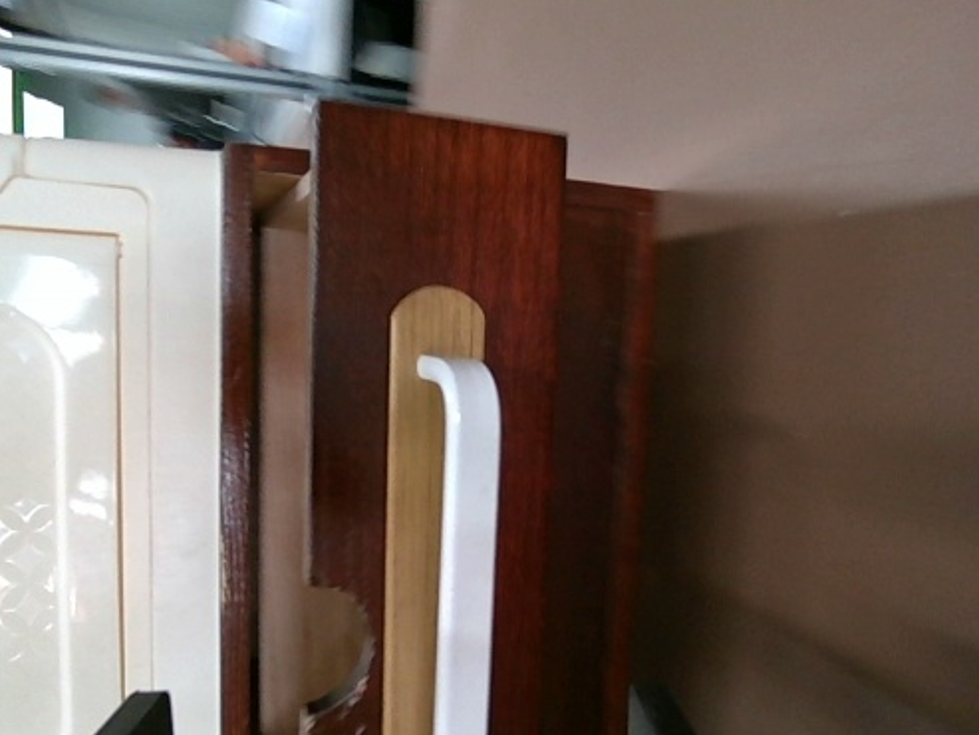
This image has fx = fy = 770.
**Distance between end-effector fingertips and the white loop handle at pixel (465, 604)? Answer in metres. Return JSON.**
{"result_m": 0.048}

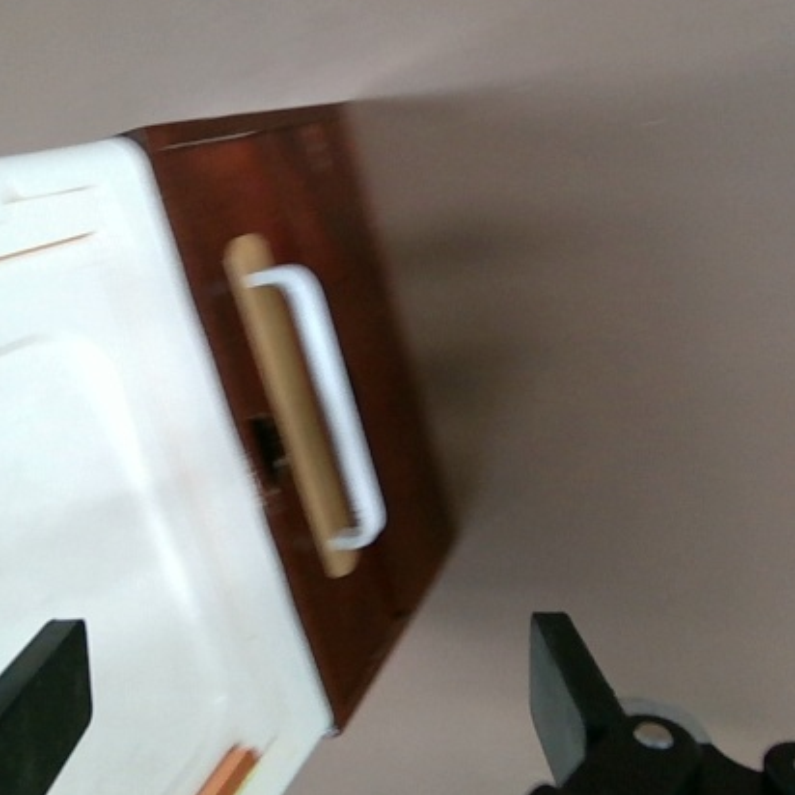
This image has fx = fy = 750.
**Distance between end-effector fingertips and the pale wood strip at pixel (284, 400)? Answer in metres. Return JSON.**
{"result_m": 0.246}

